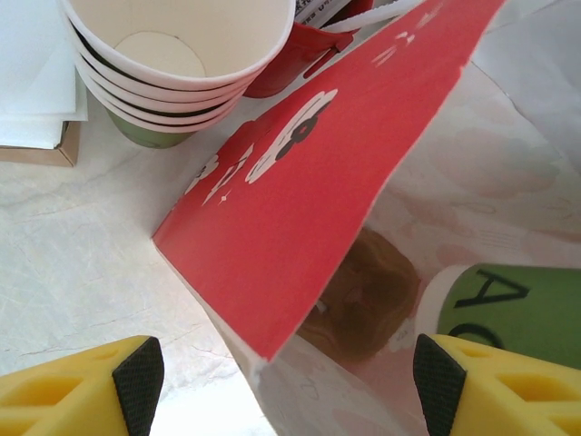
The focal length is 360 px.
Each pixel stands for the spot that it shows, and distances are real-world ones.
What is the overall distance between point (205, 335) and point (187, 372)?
32mm

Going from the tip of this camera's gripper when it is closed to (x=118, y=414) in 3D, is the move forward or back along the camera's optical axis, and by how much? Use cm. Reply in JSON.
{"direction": "back", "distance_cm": 2.2}

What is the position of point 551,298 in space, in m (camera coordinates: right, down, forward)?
(0.103, 0.031, 0.136)

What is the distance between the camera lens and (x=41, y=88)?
20.2cm

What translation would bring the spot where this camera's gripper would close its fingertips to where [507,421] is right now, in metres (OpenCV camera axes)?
(0.035, -0.003, -0.036)

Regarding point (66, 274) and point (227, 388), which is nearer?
point (66, 274)

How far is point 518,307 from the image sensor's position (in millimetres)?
141

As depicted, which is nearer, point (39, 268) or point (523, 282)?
point (523, 282)

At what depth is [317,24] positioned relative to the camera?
26.0cm

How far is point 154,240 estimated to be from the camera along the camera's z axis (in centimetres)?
26.5

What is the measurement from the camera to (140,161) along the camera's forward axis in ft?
0.924

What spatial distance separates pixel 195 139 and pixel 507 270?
0.242m

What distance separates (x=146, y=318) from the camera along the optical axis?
0.918ft

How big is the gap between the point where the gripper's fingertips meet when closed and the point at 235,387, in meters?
0.244

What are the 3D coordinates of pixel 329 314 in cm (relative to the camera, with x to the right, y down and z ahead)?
(4.1, 8.9, 33.2)

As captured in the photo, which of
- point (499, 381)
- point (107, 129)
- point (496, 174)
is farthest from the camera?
point (107, 129)

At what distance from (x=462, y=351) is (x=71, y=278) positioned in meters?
0.268

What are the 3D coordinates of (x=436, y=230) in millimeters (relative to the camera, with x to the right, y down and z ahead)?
(110, 8, 260)

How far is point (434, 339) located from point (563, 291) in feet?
0.293

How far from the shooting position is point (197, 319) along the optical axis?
295mm

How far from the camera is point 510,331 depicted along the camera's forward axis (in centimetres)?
13.8

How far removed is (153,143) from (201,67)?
6.1 centimetres

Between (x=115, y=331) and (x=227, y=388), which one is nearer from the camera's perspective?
(x=115, y=331)

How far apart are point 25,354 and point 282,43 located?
0.876ft

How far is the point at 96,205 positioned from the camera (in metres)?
0.268

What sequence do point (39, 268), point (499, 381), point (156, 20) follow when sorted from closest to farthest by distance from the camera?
1. point (499, 381)
2. point (156, 20)
3. point (39, 268)

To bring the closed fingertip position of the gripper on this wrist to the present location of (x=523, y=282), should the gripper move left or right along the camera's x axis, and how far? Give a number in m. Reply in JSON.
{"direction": "right", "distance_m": 0.100}
